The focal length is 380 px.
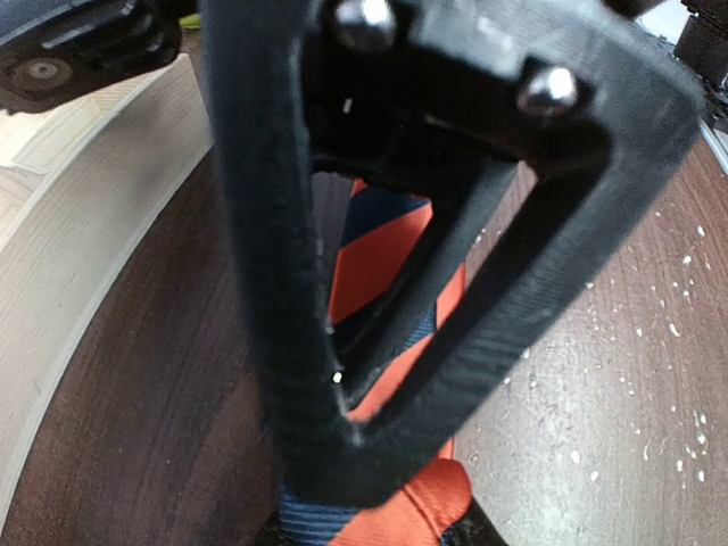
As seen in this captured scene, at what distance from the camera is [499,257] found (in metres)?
0.052

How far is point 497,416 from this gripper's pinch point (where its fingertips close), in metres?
0.045

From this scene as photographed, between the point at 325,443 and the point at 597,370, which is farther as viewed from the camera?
the point at 597,370

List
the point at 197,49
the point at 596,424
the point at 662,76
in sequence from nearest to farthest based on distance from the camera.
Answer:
the point at 662,76 → the point at 596,424 → the point at 197,49

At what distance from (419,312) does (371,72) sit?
6.1 cm

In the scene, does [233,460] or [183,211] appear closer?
[233,460]

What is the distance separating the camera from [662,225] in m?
0.159

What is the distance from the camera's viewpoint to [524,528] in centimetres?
9.4

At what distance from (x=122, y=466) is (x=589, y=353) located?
0.552 ft

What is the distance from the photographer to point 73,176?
3.96 inches

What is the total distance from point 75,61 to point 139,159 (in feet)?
0.262

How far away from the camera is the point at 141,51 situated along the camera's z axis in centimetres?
6.2

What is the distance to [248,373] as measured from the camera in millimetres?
118

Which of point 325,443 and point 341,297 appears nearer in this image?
point 325,443

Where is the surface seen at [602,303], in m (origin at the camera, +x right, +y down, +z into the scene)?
(0.091, 0.007, 0.135)

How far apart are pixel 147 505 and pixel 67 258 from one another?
89mm

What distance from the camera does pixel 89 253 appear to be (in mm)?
117

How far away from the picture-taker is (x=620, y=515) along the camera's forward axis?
9.3 cm

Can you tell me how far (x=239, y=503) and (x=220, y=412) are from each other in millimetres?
30

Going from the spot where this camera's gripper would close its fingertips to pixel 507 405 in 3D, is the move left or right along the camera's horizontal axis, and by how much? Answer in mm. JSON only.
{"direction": "right", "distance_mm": 42}

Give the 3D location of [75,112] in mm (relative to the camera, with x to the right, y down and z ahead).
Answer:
(-161, -93, 149)

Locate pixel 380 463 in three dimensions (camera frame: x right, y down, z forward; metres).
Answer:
(0.001, 0.026, 0.051)

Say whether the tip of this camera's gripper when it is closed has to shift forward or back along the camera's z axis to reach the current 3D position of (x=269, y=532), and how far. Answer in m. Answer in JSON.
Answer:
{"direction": "back", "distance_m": 0.032}

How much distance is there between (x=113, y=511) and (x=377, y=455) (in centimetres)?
10.7

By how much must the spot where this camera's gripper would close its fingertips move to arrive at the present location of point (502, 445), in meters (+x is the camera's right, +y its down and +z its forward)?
(0.039, -0.003, 0.015)

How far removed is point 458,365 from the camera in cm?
4.9

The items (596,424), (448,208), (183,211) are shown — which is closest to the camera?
(448,208)
